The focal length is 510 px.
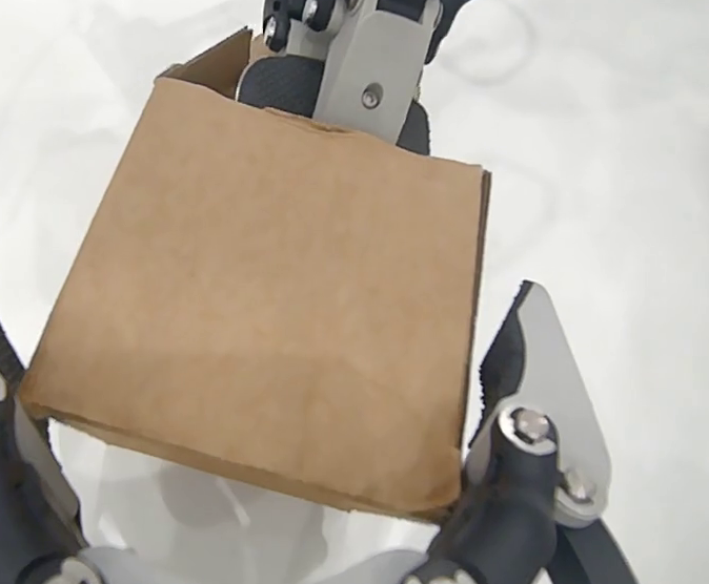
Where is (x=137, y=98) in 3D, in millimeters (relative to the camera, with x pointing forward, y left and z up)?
(198, 92, 83)

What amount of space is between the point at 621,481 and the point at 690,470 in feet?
0.099

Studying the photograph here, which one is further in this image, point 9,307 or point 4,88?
point 4,88

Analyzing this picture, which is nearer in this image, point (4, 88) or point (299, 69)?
point (299, 69)

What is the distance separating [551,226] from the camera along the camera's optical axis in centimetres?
22.8

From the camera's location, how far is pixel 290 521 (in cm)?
15.7

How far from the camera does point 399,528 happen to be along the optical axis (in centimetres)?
16.6

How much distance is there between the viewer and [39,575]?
2.31 inches

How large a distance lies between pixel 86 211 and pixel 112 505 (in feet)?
0.341

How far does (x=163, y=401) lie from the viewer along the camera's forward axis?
83 mm

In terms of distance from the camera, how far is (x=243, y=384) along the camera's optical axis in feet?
0.288

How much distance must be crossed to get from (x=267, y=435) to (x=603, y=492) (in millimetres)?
55

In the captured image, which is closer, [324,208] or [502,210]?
[324,208]

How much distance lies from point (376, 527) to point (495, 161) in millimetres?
160

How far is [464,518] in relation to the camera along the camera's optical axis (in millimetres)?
80

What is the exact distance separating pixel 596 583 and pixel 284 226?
78 millimetres

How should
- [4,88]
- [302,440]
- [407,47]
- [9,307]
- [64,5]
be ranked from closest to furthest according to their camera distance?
[302,440] < [407,47] < [9,307] < [4,88] < [64,5]

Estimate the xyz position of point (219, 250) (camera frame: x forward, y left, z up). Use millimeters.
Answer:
(96, 26, 8)

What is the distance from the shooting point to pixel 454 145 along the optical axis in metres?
0.232

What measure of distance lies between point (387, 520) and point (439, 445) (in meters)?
0.083

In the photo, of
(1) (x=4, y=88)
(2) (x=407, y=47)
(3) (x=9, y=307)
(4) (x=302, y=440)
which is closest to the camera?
(4) (x=302, y=440)

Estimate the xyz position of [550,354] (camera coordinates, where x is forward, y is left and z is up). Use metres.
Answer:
(0.108, -0.038, -0.012)

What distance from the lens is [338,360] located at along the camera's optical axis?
94mm
